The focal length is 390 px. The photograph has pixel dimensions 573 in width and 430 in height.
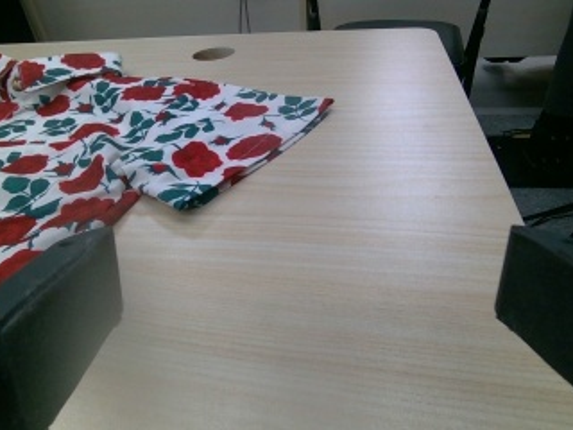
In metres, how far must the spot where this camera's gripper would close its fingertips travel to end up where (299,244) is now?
0.074

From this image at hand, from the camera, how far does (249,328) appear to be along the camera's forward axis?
0.495 ft

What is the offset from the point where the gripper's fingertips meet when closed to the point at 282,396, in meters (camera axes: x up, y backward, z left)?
(-0.054, -0.017, 0.006)

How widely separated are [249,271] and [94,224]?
0.279 ft

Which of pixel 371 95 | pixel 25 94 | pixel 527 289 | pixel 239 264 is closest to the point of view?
pixel 527 289

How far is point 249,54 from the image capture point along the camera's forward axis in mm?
432

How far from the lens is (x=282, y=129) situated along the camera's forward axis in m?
0.272

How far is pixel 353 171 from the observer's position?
9.22 inches

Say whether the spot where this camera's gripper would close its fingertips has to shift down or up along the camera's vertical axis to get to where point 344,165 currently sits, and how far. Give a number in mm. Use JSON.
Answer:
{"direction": "up", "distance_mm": 36}

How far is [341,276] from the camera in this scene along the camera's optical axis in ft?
0.555

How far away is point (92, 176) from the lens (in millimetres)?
228

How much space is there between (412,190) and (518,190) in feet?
4.107

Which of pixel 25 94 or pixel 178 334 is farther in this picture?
pixel 25 94

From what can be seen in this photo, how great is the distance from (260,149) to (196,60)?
0.241 meters

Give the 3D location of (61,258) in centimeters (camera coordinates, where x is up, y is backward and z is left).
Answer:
(-0.9, -7.4, 4.4)

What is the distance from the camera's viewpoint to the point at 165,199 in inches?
8.15

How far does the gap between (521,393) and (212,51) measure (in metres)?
0.445

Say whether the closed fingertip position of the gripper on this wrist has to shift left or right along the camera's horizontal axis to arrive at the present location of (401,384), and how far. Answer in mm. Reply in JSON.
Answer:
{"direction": "right", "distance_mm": 34}

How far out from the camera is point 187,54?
45.4cm

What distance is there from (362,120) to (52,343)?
0.256 meters

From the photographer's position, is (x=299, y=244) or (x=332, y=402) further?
(x=299, y=244)

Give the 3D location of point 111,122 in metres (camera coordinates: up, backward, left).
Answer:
(0.075, -0.311, 0.142)

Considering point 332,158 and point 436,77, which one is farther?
point 436,77

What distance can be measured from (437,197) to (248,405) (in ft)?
0.467

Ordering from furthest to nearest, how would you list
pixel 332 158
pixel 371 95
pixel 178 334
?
pixel 371 95
pixel 332 158
pixel 178 334

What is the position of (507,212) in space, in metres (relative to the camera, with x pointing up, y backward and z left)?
(0.001, -0.197, -0.109)

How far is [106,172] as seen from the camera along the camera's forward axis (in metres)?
0.224
